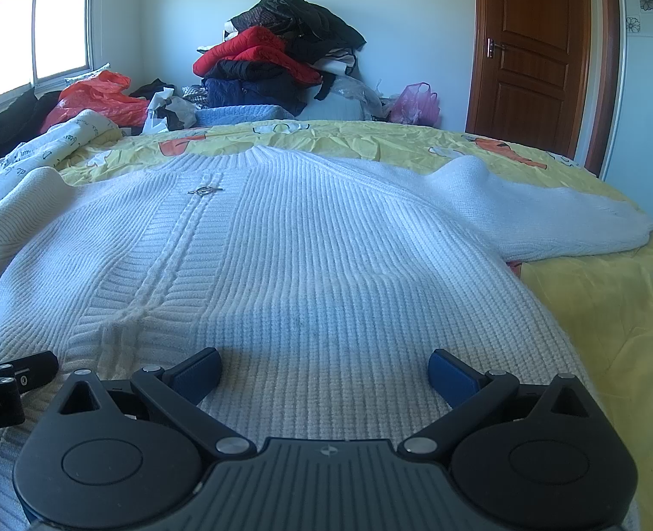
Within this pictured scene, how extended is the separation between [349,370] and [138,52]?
10.275ft

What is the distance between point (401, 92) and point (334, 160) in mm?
1748

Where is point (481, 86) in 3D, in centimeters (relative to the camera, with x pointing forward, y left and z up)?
(173.4, -103.4, 121.4)

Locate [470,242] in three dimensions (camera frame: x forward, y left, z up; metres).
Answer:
(0.188, -0.091, 0.015)

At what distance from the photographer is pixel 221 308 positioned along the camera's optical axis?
15.9cm

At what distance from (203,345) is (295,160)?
0.26m

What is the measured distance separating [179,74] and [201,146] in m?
2.38

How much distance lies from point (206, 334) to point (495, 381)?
12.2 centimetres

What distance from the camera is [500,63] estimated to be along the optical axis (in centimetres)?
159.8

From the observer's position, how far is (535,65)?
4.981ft

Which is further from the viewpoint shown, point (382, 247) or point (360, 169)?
point (360, 169)

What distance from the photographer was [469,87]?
1.79m

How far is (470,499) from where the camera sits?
0.04 m

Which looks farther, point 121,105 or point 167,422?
point 121,105

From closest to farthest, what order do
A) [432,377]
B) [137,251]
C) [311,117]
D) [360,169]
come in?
[432,377] → [137,251] → [360,169] → [311,117]

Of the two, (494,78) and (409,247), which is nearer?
(409,247)

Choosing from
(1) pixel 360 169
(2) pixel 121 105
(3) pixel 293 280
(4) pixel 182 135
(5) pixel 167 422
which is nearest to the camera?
(5) pixel 167 422

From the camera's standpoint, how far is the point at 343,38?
5.476 feet

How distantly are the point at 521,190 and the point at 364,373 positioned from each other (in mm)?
262

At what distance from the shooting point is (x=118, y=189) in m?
0.31

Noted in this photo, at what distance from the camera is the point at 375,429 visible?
10.7 cm

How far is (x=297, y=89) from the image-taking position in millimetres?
1524

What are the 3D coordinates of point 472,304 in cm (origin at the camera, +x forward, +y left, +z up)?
(15.4, -7.6, -2.0)
